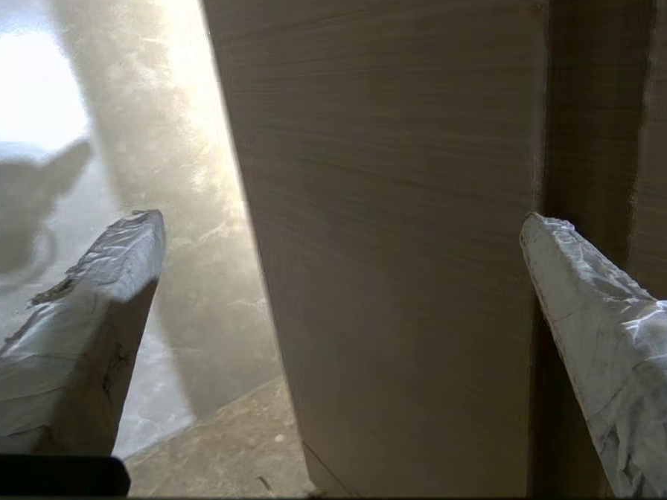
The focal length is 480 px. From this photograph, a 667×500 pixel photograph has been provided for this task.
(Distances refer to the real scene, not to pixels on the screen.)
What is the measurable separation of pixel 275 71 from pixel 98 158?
30.6 centimetres

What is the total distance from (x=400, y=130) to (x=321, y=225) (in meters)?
0.101

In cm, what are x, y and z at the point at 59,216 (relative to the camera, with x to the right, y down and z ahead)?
(-28.4, -3.5, 47.9)

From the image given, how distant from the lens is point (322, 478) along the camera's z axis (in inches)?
18.94

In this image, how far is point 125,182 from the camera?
0.509 metres

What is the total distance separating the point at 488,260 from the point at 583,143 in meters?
0.058

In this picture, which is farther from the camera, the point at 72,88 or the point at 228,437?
the point at 228,437

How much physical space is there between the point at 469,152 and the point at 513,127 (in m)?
0.022

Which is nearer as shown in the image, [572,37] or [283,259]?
[572,37]

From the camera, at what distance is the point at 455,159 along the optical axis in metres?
0.187

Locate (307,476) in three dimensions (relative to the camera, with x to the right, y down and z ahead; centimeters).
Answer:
(-3.2, 26.2, 54.8)

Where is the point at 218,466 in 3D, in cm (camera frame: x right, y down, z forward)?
(-14.3, 26.7, 58.0)

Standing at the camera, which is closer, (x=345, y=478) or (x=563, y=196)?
(x=563, y=196)

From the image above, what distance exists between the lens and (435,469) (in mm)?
293

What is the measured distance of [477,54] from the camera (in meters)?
0.163

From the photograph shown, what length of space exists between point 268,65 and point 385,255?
128mm

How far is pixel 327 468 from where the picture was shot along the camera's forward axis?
459mm

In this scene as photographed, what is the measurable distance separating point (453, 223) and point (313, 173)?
0.342 ft

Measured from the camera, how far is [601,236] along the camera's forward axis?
0.154m

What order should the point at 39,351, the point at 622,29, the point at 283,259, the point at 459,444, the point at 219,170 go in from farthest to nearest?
the point at 219,170
the point at 283,259
the point at 459,444
the point at 622,29
the point at 39,351

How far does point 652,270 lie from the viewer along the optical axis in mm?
144

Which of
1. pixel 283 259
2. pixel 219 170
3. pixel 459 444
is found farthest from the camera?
pixel 219 170

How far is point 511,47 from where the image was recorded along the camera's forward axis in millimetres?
152
